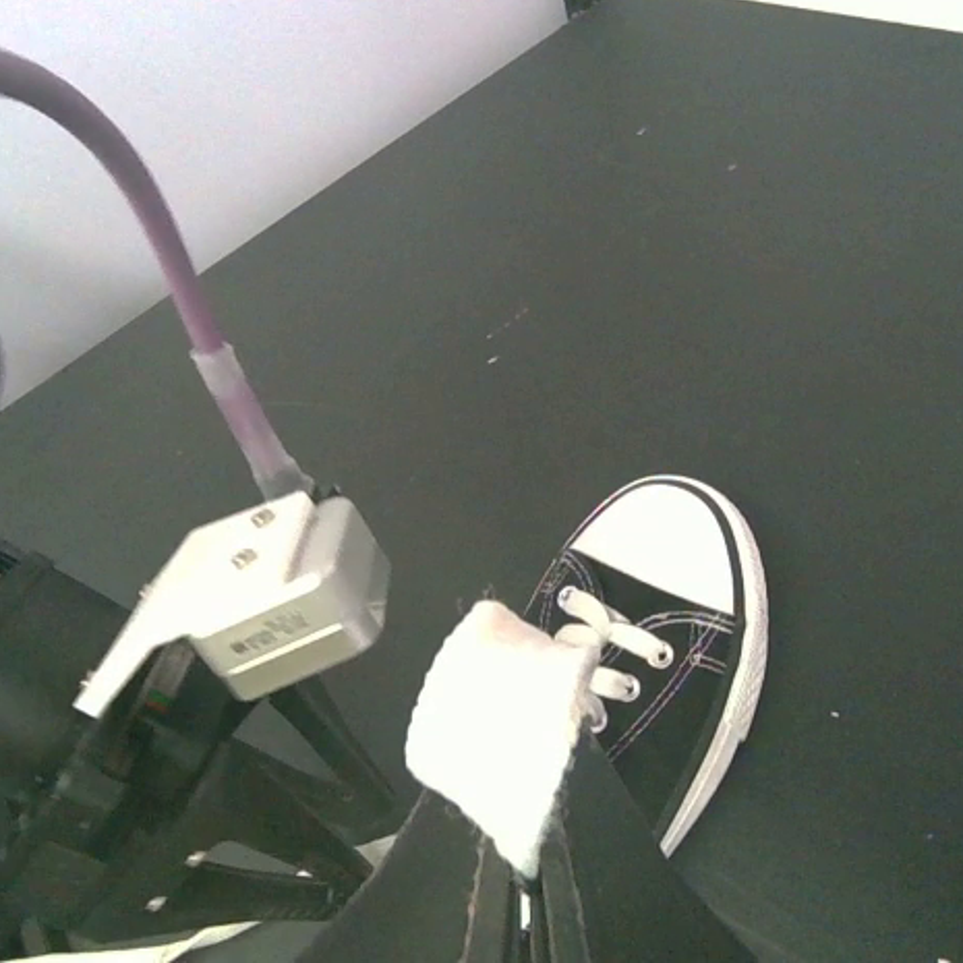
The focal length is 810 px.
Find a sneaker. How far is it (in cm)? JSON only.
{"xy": [659, 580], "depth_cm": 30.0}
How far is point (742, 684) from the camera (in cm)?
28.2
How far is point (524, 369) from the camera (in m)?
0.45
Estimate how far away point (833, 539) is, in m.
0.33
